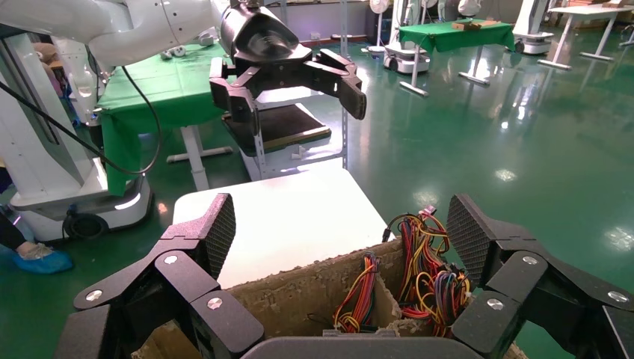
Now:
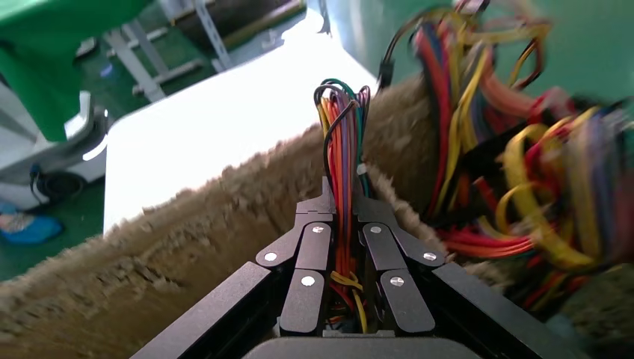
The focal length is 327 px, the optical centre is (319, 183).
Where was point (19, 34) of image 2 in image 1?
[127, 116]
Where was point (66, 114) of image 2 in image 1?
[130, 174]
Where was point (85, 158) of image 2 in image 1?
[116, 208]
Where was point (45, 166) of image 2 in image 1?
[80, 207]
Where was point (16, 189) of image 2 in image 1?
[49, 222]
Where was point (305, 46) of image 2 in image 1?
[331, 174]
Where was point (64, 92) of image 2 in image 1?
[133, 157]
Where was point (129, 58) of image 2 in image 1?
[191, 144]
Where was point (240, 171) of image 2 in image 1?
[321, 263]
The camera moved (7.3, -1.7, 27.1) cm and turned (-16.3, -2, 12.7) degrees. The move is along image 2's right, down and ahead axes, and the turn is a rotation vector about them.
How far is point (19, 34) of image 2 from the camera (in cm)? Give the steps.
Match in image 1: (127, 116)
Lens distortion: small
With the camera's turn undone = (127, 116) rotated by (16.3, 2, -12.7) degrees = (105, 62)
Shift in x = 105 - 19 = 86 px
Pixels from centre = 105 - 319 = -214 px
Depth = (focal length * move right - pixels from centre * move ahead) / shift = (327 * 7.3 - (-214) * 27.1) / 86 = (2387.1 - (-5799.4)) / 86 = 8186.5 / 86 = 95.2 cm
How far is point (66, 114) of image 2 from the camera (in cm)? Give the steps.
Match in image 1: (130, 174)
Lens distortion: small
With the camera's turn undone = (130, 174) rotated by (16.3, 2, -12.7) degrees = (132, 122)
Shift in x = 132 - 66 = 66 px
Pixels from centre = 132 - 319 = -187 px
Depth = (focal length * move right - pixels from centre * move ahead) / shift = (327 * 7.3 - (-187) * 27.1) / 66 = (2387.1 - (-5067.7)) / 66 = 7454.8 / 66 = 113.0 cm
